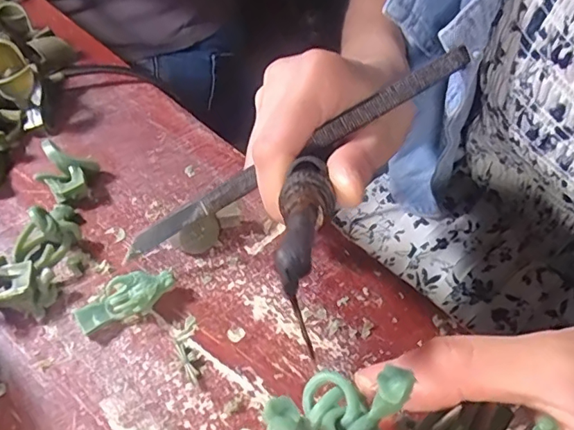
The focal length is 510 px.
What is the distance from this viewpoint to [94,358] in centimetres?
19.2

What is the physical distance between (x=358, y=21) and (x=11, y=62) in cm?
21.1

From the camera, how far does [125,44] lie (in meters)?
0.591

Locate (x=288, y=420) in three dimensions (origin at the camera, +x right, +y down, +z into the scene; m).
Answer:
(0.000, 0.047, 0.117)

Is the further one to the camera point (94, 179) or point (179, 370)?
point (94, 179)

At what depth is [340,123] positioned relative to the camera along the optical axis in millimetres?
212

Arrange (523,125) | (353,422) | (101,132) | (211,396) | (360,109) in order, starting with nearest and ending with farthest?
1. (353,422)
2. (211,396)
3. (360,109)
4. (523,125)
5. (101,132)

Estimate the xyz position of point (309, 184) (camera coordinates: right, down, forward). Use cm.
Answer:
(0.8, -1.1, 17.3)

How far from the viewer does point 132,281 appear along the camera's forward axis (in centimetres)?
20.0

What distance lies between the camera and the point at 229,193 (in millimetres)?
209

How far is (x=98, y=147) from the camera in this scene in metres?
0.275

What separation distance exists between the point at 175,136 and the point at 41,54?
0.103 m

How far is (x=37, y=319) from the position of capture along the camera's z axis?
0.656ft

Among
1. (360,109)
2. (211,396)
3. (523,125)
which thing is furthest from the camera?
(523,125)

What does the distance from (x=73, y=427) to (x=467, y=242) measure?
0.280 metres

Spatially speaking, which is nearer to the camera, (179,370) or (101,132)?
(179,370)

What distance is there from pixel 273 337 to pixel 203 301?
3.4cm

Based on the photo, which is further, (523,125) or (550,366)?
(523,125)

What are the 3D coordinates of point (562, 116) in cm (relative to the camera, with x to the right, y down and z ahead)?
(11.8, -4.2, 21.7)

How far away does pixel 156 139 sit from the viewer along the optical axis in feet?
0.922

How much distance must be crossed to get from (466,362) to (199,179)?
6.57 inches

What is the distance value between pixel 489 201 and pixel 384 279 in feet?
0.528

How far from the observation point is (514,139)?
25.0 cm
